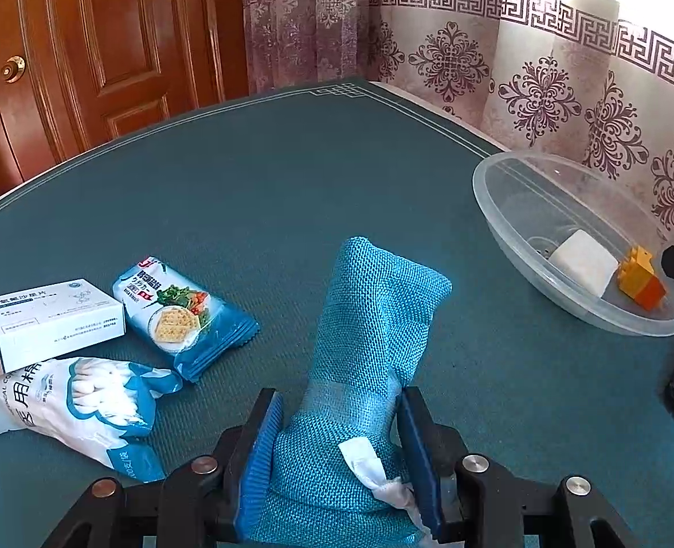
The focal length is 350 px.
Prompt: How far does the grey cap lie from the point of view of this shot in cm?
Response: Grey cap not found

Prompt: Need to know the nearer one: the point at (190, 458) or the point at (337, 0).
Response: point at (190, 458)

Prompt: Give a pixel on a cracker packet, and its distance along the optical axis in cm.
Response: (179, 311), 17.9 centimeters

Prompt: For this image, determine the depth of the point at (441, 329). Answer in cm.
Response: 19.9

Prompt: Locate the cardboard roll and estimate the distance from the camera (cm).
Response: No cardboard roll in view

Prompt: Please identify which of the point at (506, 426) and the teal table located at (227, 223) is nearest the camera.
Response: point at (506, 426)

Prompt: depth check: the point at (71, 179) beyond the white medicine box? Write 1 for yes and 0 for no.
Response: 1

